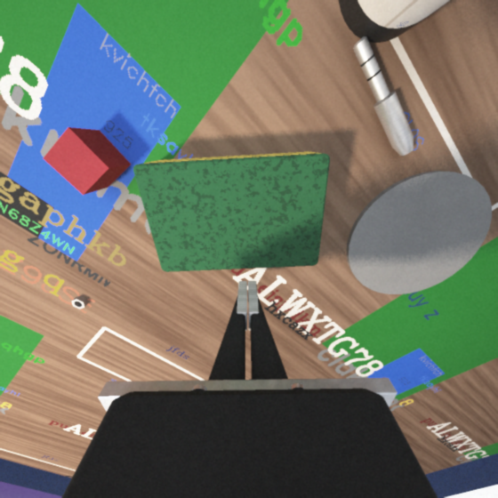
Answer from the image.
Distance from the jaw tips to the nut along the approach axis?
About 0.023 meters

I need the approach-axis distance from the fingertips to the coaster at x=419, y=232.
About 0.020 meters

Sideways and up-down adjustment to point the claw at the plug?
0.072 meters right, then 0.110 meters up

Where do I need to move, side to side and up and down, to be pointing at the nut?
0.142 meters left, then 0.030 meters down

